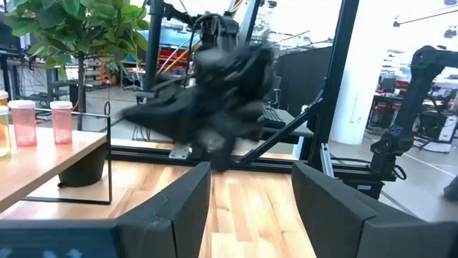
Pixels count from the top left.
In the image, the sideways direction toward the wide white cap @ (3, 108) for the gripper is left.
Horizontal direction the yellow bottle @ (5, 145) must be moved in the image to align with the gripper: right.
